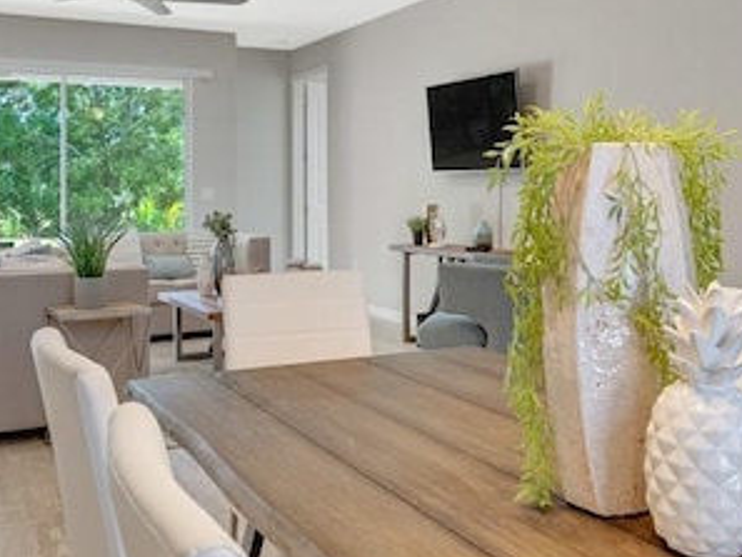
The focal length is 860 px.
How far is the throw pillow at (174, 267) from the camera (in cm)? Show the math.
Edges: (147, 267), (195, 266)
Real size ~ 38.6 cm
Apparent size = sqrt((195 - 147)**2 + (267 - 266)**2) = 48 px
Depth = focal length * real size / apparent size = 860 * 38.6 / 48 = 691.6 cm
